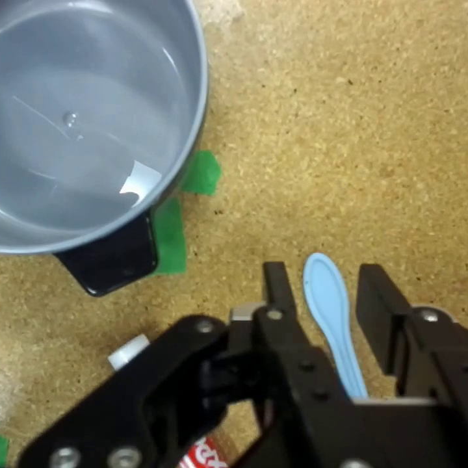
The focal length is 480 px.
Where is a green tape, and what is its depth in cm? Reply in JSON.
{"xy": [204, 173], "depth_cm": 23.0}
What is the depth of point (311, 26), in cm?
23.8
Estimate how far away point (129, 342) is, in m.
0.22
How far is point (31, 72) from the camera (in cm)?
22.1
